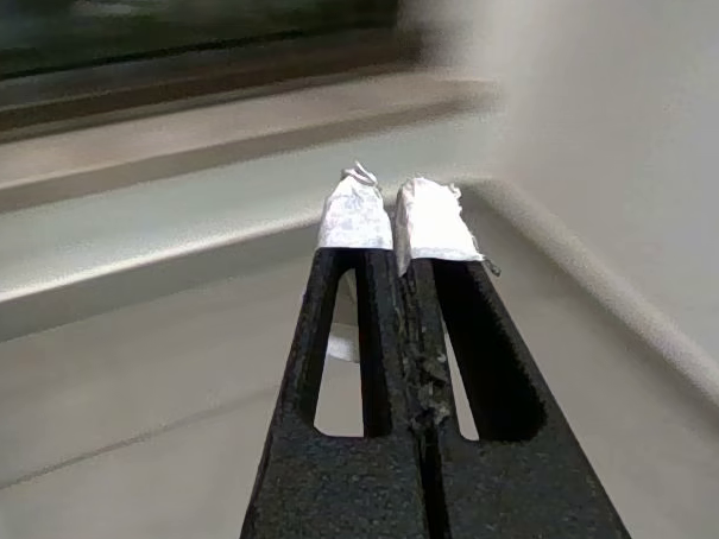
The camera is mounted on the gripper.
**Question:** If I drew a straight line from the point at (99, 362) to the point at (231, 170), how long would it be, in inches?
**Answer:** around 12.6 inches

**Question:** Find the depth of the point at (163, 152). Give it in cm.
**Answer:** around 98.4 centimeters

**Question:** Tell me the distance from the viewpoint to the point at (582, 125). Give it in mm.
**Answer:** around 1138 millimeters

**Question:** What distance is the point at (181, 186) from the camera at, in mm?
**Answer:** around 1050 millimeters

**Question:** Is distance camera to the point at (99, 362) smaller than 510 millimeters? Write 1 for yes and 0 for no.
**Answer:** 0

